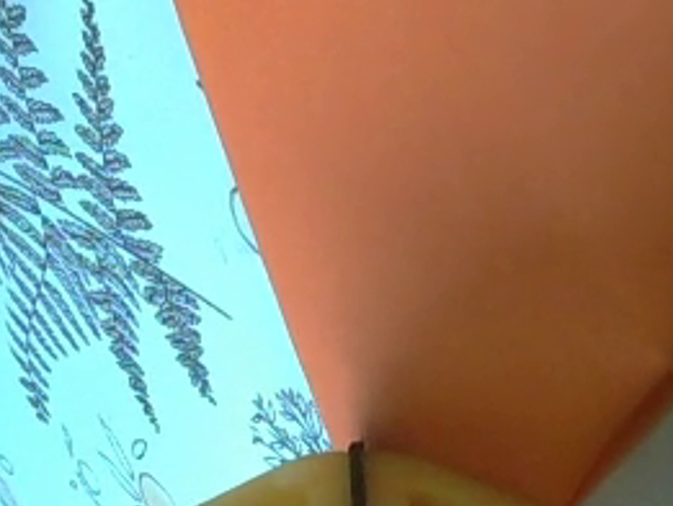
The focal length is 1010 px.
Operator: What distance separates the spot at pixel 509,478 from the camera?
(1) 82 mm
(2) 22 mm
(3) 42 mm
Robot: 1
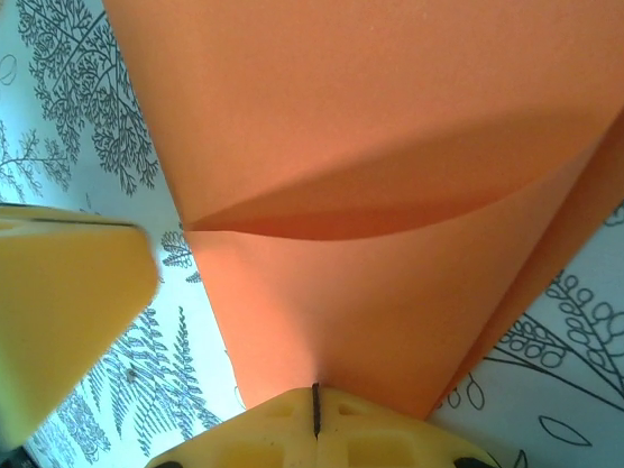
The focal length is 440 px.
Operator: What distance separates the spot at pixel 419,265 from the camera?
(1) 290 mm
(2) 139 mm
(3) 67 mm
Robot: 3
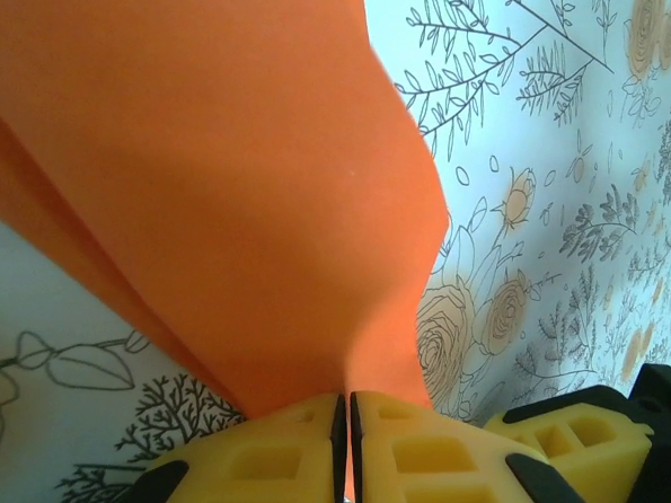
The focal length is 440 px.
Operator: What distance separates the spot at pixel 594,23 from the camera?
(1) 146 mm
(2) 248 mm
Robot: 1
